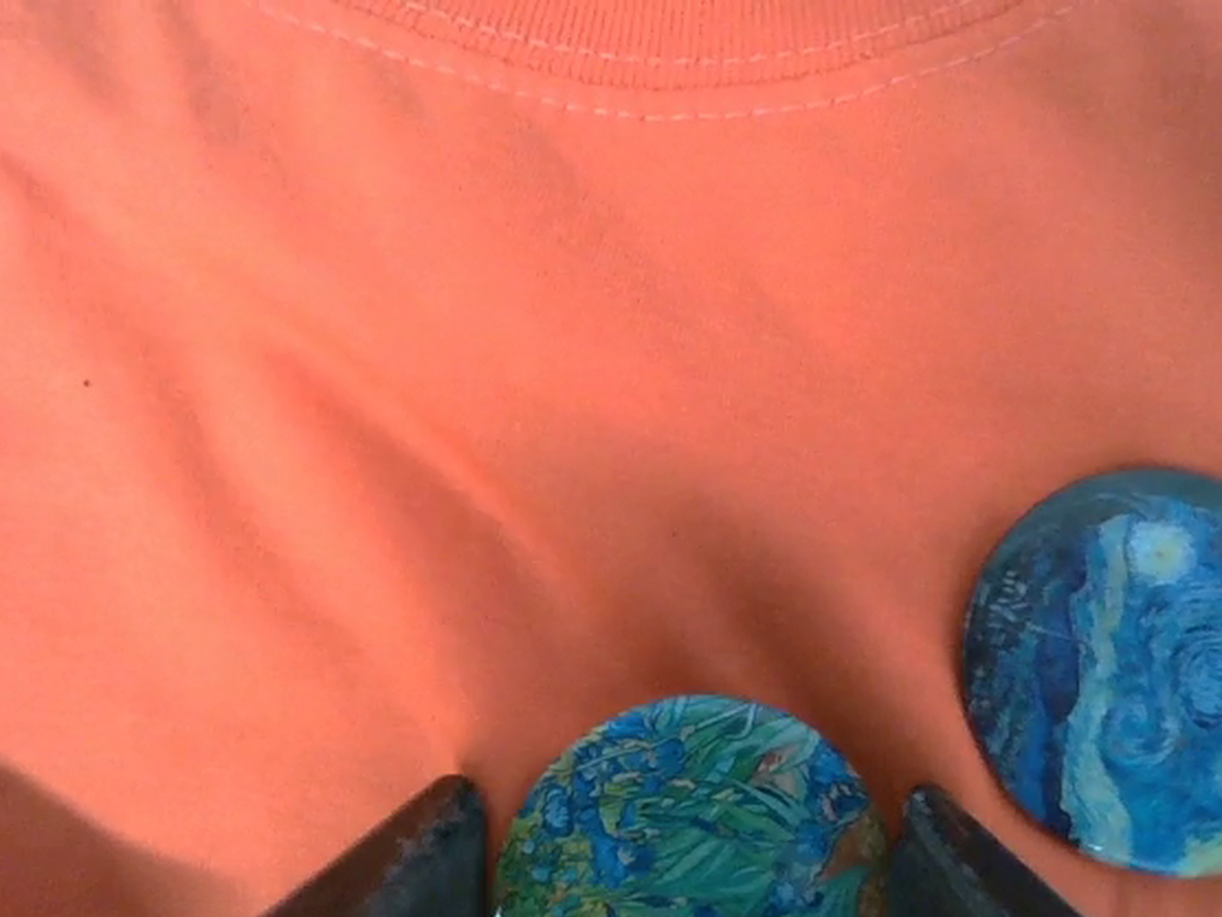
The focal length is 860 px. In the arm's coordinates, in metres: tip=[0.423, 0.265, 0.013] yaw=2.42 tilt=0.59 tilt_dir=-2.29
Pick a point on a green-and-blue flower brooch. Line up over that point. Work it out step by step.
Green-and-blue flower brooch: at (686, 882)
Where the gripper would land: (693, 816)
Gap right in the picture ≈ -0.001 m
Gap up in the picture ≈ -0.005 m
Picture right, in the arm's axes = (cos(yaw), sin(yaw)) = (cos(2.42), sin(2.42)) = (-0.751, 0.661)
Picture up, in the arm's axes = (-sin(yaw), cos(yaw)) = (-0.661, -0.751)
Move = gap right × picture right + gap up × picture up = -0.001 × (-0.751, 0.661) + (-0.005) × (-0.661, -0.751) = (0.004, 0.003) m
Goal = tip + move = (0.423, 0.265) + (0.004, 0.003) = (0.427, 0.268) m
Distance to move = √(0.004² + 0.003²) = 0.005 m
Lined up before the move (within 0.02 m)? 0.005 < 0.02, so yes
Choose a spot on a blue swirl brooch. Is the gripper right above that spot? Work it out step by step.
Blue swirl brooch: at (1165, 671)
Where the gripper would land: (693, 816)
Gap right in the picture ≈ 0.051 m
Gap up in the picture ≈ 0.017 m
Picture right, in the arm's axes = (cos(yaw), sin(yaw)) = (cos(2.42), sin(2.42)) = (-0.751, 0.661)
Picture up, in the arm's axes = (-sin(yaw), cos(yaw)) = (-0.661, -0.751)
Move = gap right × picture right + gap up × picture up = 0.051 × (-0.751, 0.661) + 0.017 × (-0.661, -0.751) = (-0.050, 0.021) m
Goal = tip + move = (0.423, 0.265) + (-0.050, 0.021) = (0.373, 0.286) m
Distance to move = √((-0.050)² + 0.021²) = 0.054 m
Lined up (within 0.02 m)? 0.054 ≥ 0.02, so no
